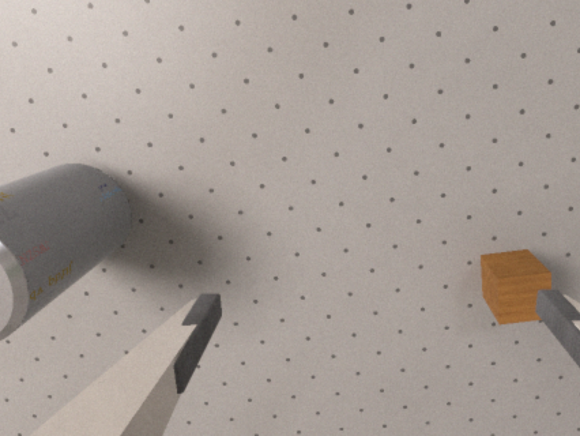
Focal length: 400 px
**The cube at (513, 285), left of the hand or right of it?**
right

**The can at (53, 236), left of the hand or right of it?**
left

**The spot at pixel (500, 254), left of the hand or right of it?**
right

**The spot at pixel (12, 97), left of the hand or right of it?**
left

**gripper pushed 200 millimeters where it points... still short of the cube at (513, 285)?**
No.

